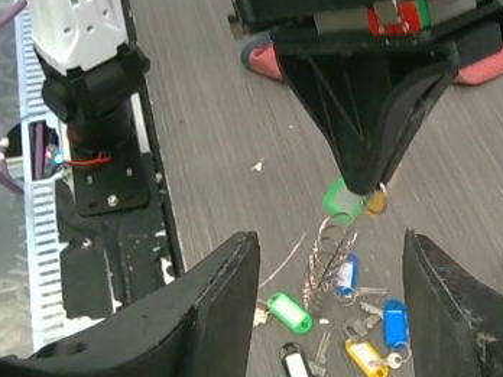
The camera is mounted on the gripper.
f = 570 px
Which side of the green-tagged key near 285,309 is its far side from the gripper, right or left, as the camera sees it? left
Would lifting the yellow tag near 363,353 straight up in the picture leave it on the left side of the image? no
Which piece, left or right, would the yellow tag near 363,353 land in if the picture were sliced top to bottom at a point between the yellow tag near 363,353 and the green-tagged key near 285,309? right
